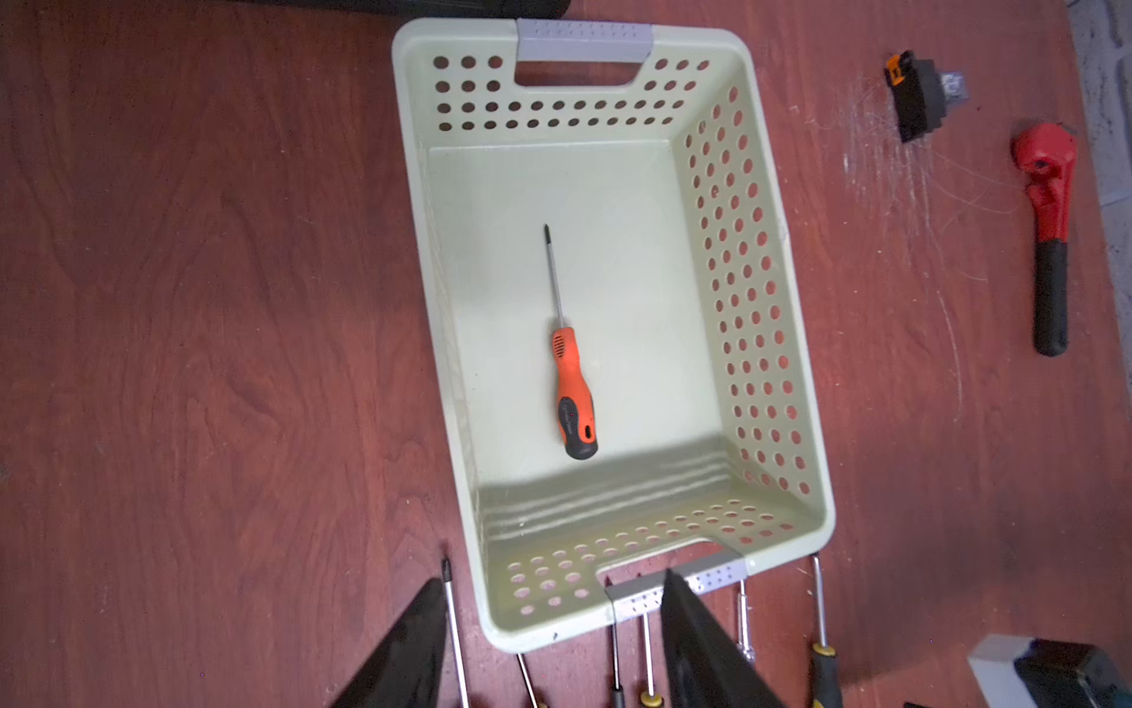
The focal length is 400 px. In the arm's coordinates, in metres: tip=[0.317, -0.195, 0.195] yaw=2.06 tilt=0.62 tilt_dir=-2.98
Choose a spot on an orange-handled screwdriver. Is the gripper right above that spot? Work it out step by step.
Orange-handled screwdriver: at (573, 393)
Going straight down, the gripper lands at: (500, 468)
Offset right in the image: about 0.047 m
Offset up in the image: about 0.048 m
Image right, in the arm's axes = (cos(yaw), sin(yaw)) = (cos(2.06), sin(2.06)) = (-0.470, 0.883)
Image up, in the arm's axes = (-sin(yaw), cos(yaw)) = (-0.883, -0.470)
Move = offset right * image right + offset up * image up = 0.047 * (-0.470, 0.883) + 0.048 * (-0.883, -0.470) = (-0.064, 0.019) m
Target = tip + move = (0.317, -0.195) + (-0.064, 0.019) = (0.253, -0.176) m
Distance to move = sqrt((-0.064)^2 + 0.019^2) = 0.067 m
Lined up (within 0.02 m)? 0.067 >= 0.02, so no
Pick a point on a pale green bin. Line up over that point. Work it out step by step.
Pale green bin: at (754, 294)
Going straight down, the gripper lands at: (500, 468)
Offset right in the image: about 0.165 m
Offset up in the image: about 0.110 m
Image right, in the arm's axes = (cos(yaw), sin(yaw)) = (cos(2.06), sin(2.06)) = (-0.470, 0.883)
Image up, in the arm's axes = (-sin(yaw), cos(yaw)) = (-0.883, -0.470)
Move = offset right * image right + offset up * image up = 0.165 * (-0.470, 0.883) + 0.110 * (-0.883, -0.470) = (-0.175, 0.094) m
Target = tip + move = (0.317, -0.195) + (-0.175, 0.094) = (0.142, -0.101) m
Distance to move = sqrt((-0.175)^2 + 0.094^2) = 0.199 m
Lined up to begin with (within 0.02 m)? 0.199 >= 0.02, so no
